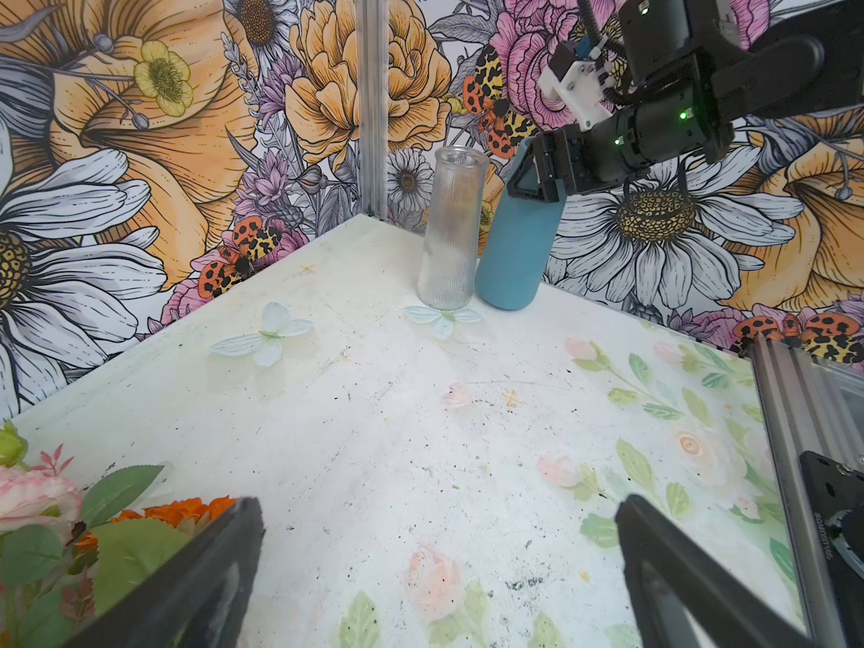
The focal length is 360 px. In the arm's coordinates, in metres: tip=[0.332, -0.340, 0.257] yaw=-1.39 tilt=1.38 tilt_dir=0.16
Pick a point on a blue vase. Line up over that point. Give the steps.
Blue vase: at (517, 252)
Where the gripper would land: below the image
Gap right in the image ≈ 0.121 m
Gap up in the image ≈ 0.397 m
Image right, in the arm's axes = (cos(yaw), sin(yaw)) = (cos(-1.39), sin(-1.39)) = (0.180, -0.984)
Image up, in the arm's axes = (-sin(yaw), cos(yaw)) = (0.984, 0.180)
Move = gap right · image right + gap up · image up = 0.121 · (0.180, -0.984) + 0.397 · (0.984, 0.180) = (0.412, -0.048) m
Target = tip + move = (0.332, -0.340) + (0.412, -0.048) = (0.744, -0.388) m
Distance to move = √(0.412² + (-0.048)²) = 0.415 m
Lined up already (within 0.02 m)? 0.415 ≥ 0.02, so no
